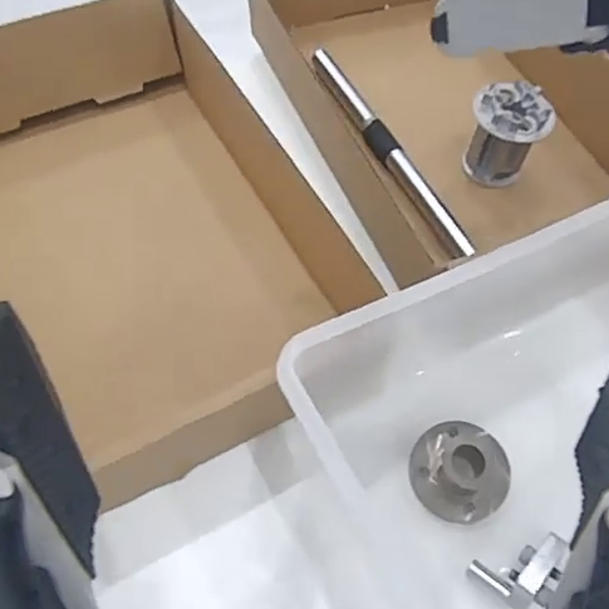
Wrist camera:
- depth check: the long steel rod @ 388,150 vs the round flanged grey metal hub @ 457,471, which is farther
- My answer is the long steel rod.
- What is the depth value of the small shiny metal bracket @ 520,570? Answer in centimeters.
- It's roughly 30.5 centimeters from the lens.
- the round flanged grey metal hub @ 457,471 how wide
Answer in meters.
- I'd say 0.055 meters.
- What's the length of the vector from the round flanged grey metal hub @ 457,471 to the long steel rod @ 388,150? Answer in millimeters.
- 232 millimeters
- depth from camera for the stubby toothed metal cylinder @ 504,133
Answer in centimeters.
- 39.2 centimeters from the camera.
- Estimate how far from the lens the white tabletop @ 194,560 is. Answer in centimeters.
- The white tabletop @ 194,560 sits about 30.7 centimeters away.
